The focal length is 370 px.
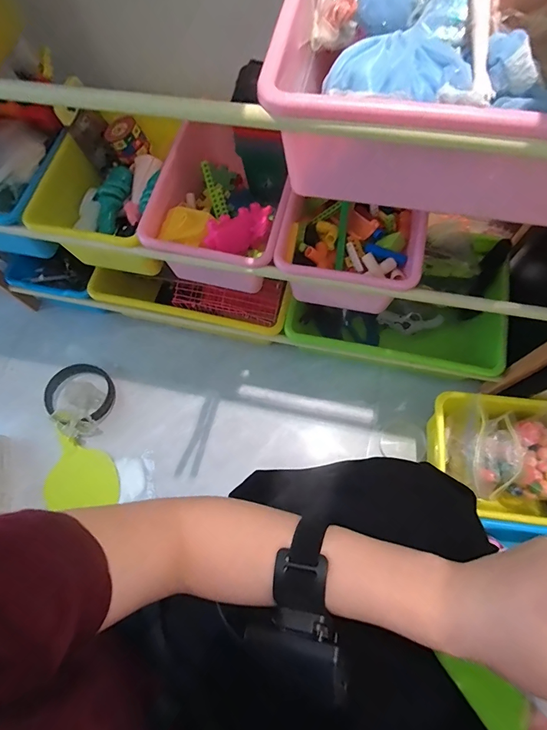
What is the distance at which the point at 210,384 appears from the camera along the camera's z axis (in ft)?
2.637

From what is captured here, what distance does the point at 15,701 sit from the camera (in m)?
0.158

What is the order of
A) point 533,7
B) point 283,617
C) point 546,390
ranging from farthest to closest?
point 546,390 > point 533,7 > point 283,617

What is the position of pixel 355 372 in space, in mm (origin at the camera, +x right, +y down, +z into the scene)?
(173, 15, 786)

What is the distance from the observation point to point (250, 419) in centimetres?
75.2

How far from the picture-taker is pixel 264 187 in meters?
0.632

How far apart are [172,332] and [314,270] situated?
0.440 metres

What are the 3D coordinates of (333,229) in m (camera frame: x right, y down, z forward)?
(0.089, -0.201, 0.553)

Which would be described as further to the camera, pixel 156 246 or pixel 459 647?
pixel 156 246

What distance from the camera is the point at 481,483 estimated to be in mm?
582

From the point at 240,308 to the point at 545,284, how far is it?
62.4 cm

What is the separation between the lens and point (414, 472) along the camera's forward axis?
438mm

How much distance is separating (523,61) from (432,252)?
0.431 meters

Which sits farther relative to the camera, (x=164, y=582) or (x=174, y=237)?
(x=174, y=237)

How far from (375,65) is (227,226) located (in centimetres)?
27.1

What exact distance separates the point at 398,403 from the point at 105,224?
63.4cm

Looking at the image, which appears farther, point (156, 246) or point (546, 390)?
point (546, 390)

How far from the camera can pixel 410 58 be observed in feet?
0.952

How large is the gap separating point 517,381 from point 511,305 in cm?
21.5

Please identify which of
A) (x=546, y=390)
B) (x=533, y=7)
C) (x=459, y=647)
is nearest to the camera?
(x=459, y=647)

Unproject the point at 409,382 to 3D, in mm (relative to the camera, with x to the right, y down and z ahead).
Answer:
(282, 37, 775)

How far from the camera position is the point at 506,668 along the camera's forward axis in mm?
192

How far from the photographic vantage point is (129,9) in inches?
28.78
